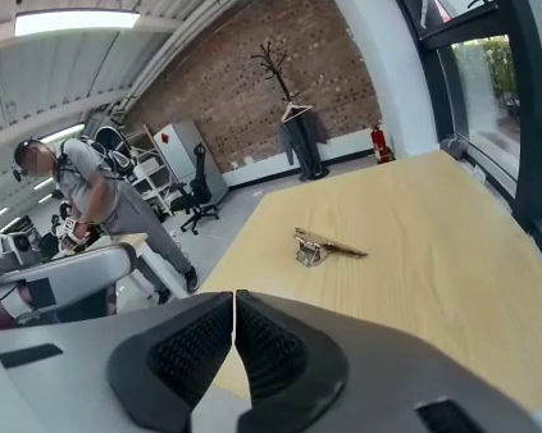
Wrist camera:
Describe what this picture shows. A gripper's dark fingers point toward a light wooden table with a small metallic object on it, in a room with a brick wall, a coat stand, an office chair and a person standing at the left.
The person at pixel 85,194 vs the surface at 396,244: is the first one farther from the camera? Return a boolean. True
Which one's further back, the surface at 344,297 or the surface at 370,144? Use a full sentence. From the camera's viewpoint, the farther of the surface at 344,297 and the surface at 370,144 is the surface at 370,144.
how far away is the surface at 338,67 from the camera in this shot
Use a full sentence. The image puts the surface at 338,67 at a depth of 195.8 cm.
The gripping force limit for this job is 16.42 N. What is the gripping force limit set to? 16.42 N
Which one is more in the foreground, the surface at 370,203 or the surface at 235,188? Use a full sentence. In this photo, of the surface at 370,203 and the surface at 235,188, the one closer to the camera is the surface at 370,203.
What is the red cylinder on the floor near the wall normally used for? Putting out fires
